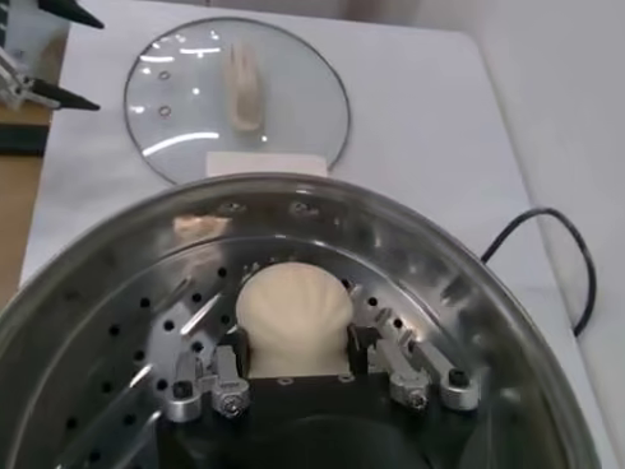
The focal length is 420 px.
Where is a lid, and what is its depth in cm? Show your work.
Position in the image: (177, 97)
Opposite edges: (125, 109), (341, 83)
Size in the image = sqrt((341 - 125)^2 + (109 - 83)^2) = 218 px
True size: about 27.6 cm
Depth = focal length * true size / size in the image = 420 * 27.6 / 218 = 53.2 cm
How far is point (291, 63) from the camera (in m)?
0.56
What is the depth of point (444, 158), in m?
0.55
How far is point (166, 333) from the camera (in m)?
0.27
